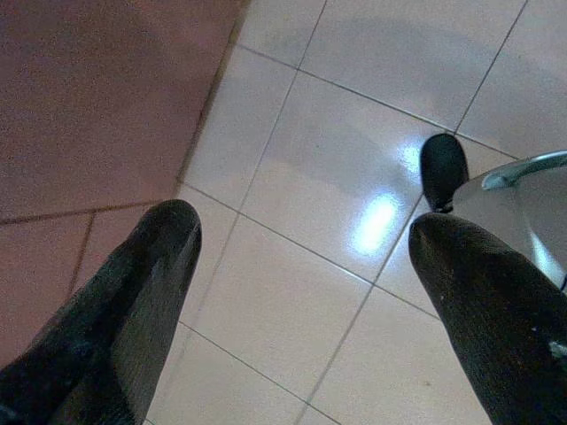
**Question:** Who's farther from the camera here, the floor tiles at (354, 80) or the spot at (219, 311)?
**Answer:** The spot at (219, 311) is more distant.

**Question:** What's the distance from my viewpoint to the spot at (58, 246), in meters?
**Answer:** Looks like 0.473m.

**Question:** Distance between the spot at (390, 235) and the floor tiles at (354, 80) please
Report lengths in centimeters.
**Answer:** Best guess: 28.1cm.

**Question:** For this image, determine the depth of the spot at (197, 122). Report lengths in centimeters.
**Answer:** I'd say 63.2cm.

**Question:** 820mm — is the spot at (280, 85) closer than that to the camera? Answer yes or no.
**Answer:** Yes.

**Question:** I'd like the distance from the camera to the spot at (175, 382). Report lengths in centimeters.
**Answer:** I'd say 84.3cm.

